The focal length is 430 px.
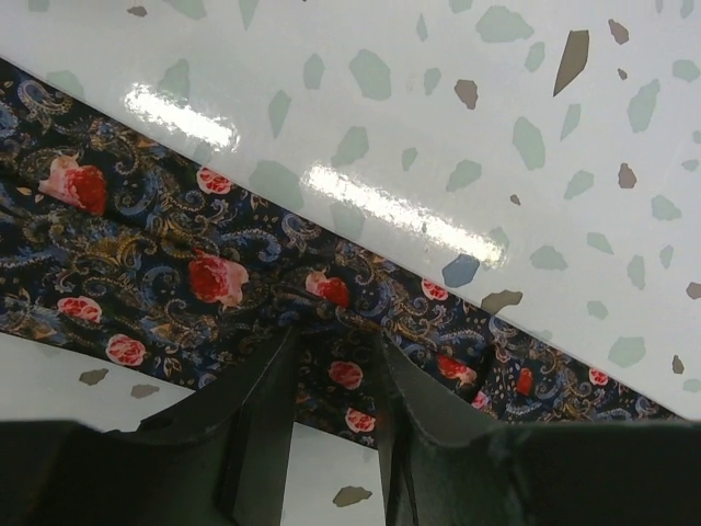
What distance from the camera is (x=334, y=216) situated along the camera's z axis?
5.85 inches

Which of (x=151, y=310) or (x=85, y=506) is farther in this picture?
(x=151, y=310)

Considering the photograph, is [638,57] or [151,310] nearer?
[151,310]

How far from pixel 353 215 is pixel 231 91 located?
5.6 centimetres

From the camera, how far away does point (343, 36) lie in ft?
0.462

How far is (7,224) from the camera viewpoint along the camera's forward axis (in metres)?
0.124

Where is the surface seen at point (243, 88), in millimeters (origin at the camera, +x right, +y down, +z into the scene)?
(-37, -57, 136)

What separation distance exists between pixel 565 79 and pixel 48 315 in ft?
0.644

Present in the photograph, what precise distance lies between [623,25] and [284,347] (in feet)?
0.571

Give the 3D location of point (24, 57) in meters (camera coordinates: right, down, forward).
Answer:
(-0.096, -0.060, 0.122)

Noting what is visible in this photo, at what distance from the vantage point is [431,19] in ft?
0.480

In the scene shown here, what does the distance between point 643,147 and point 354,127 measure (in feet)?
0.396

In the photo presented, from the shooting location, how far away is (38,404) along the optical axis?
0.136 m

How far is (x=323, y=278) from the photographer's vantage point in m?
0.149

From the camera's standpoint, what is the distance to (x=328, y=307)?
0.493 ft

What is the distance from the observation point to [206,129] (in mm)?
136

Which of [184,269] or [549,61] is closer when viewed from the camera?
[184,269]
